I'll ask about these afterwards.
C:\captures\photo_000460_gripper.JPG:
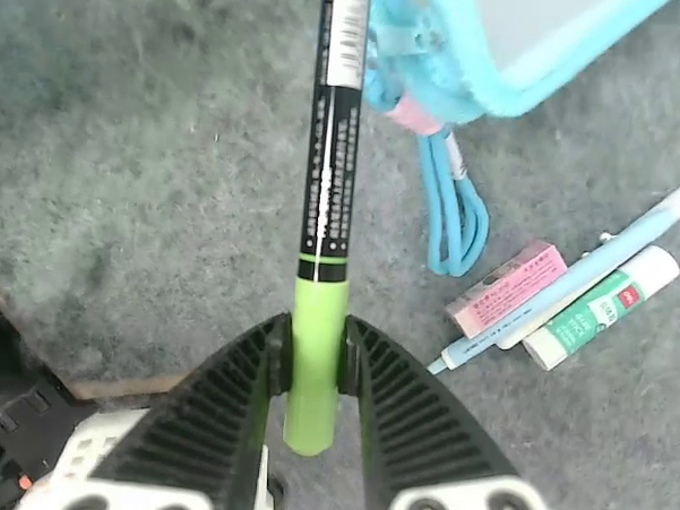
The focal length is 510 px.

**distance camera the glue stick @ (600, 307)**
Estimated at 9.7 inches.

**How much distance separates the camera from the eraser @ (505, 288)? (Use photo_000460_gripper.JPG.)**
Approximately 9.5 inches.

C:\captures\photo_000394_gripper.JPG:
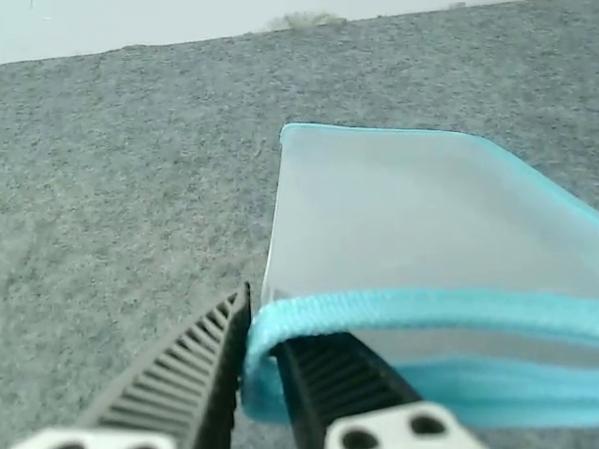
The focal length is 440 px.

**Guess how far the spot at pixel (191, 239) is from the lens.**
Around 9.1 inches.

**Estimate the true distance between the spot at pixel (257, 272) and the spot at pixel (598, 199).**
Roughly 7.0 inches in a straight line.

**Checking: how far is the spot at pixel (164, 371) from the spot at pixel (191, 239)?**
Around 5.8 inches.

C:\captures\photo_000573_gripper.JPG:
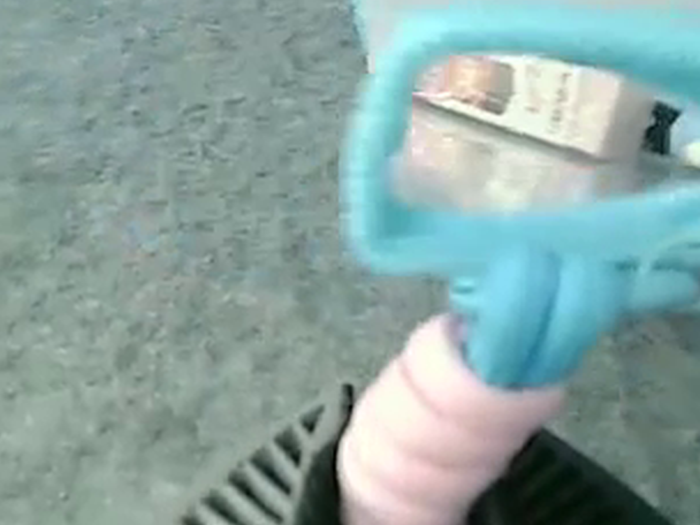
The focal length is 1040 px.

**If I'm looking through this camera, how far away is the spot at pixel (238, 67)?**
It's about 11.2 inches away.

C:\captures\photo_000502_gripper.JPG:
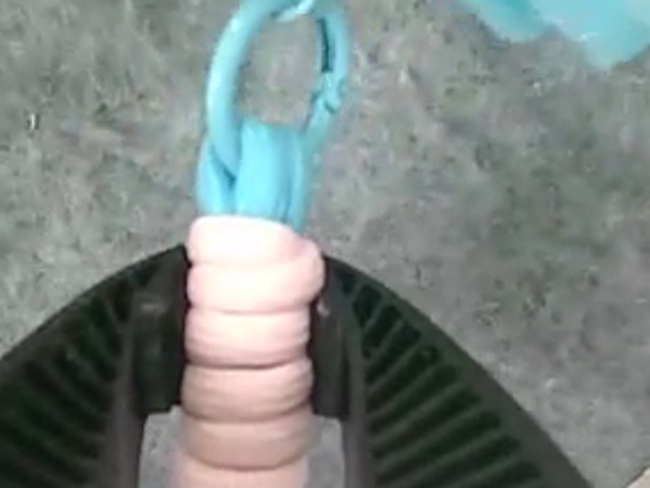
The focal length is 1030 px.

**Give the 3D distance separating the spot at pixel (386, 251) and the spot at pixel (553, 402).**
I'd say 1.9 inches.

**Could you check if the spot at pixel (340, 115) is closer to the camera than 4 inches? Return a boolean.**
False

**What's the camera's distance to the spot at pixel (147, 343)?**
I'd say 4.7 inches.

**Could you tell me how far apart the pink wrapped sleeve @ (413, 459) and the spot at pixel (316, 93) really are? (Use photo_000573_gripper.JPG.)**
7.0 inches or so.

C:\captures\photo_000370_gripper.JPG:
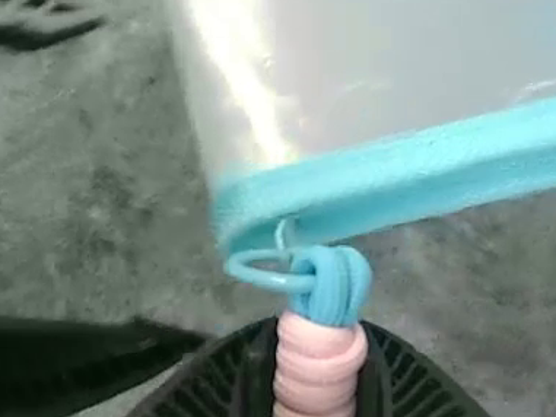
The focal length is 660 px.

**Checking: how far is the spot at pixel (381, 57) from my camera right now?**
The depth is 8.5 inches.

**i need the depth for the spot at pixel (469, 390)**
Maybe 9.1 inches.

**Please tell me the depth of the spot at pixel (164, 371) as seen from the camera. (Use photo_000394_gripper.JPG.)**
The depth is 3.5 inches.

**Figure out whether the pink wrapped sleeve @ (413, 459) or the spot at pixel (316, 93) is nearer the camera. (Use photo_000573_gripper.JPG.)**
I'd say the pink wrapped sleeve @ (413, 459).

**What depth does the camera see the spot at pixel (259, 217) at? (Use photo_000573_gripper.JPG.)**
Approximately 9.7 inches.

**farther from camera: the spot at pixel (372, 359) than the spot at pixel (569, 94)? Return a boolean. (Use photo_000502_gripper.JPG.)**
False

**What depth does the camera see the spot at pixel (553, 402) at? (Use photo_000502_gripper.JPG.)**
Its depth is about 8.5 inches.

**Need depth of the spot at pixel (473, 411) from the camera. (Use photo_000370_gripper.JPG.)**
About 3.9 inches from the camera.

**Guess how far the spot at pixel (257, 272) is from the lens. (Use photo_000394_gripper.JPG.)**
Looks like 8.4 inches.

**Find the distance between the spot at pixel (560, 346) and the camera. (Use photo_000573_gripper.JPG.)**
Roughly 3.8 inches.

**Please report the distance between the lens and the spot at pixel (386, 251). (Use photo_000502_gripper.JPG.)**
Looks like 8.0 inches.

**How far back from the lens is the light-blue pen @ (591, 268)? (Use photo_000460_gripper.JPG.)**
9.8 inches, roughly.

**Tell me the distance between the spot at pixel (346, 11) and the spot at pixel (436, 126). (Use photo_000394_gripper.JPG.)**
It comes to 6.3 inches.

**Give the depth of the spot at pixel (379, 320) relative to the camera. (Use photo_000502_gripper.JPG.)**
The depth is 4.8 inches.

